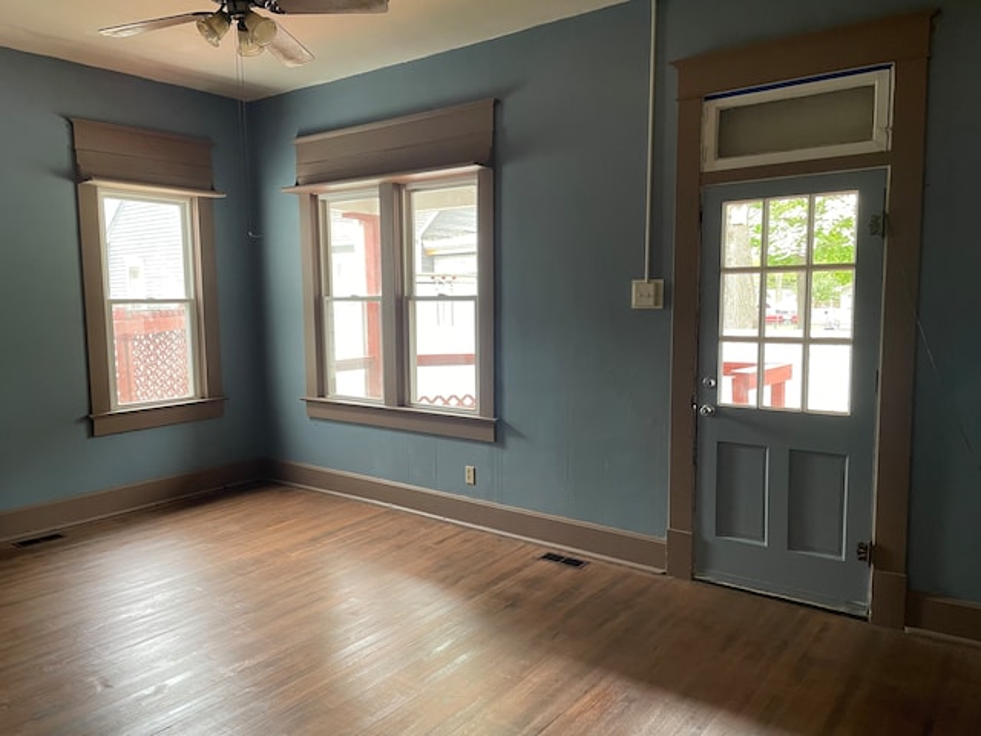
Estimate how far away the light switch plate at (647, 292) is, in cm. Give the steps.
Edges: (631, 294), (664, 294)
Physical size ≈ 16.5 cm
Apparent size = 664 - 631 = 33 px
Focal length ≈ 690 px
Distance from the camera = focal length · physical size / apparent size = 690 · 16.5 / 33 = 345.0 cm
